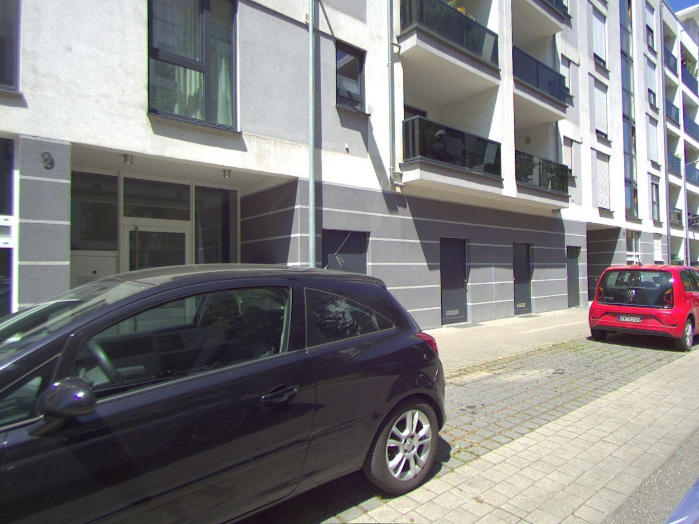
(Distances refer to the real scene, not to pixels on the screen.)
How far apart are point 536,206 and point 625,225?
7.42m

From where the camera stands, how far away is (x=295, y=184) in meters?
8.14

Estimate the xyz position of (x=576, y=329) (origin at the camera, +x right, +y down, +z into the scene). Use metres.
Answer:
(5.17, 1.48, 9.65)

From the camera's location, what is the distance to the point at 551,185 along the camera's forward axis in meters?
13.9

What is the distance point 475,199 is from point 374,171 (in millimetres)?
3540

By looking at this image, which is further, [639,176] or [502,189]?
[639,176]

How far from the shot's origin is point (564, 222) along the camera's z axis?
14.4 m

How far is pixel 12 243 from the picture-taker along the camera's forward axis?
5578mm

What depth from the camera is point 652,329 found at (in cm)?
742

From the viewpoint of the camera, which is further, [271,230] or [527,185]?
[527,185]

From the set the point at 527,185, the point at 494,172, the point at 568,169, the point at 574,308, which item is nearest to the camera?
the point at 494,172

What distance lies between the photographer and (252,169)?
297 inches

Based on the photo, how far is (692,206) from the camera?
89.3ft

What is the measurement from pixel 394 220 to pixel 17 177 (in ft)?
21.1

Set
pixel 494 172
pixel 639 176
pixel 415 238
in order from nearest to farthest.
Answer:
pixel 415 238, pixel 494 172, pixel 639 176

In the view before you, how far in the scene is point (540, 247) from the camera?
43.9 feet

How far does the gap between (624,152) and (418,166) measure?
13.8 meters

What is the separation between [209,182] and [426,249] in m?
5.08

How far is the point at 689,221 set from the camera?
78.7 ft

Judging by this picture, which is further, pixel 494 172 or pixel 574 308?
pixel 574 308

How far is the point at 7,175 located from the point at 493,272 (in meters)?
10.4

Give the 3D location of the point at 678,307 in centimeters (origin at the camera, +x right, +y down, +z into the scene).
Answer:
(566, 76, 721)

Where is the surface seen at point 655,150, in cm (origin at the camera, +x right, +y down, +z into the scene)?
(1511, -529, 2072)
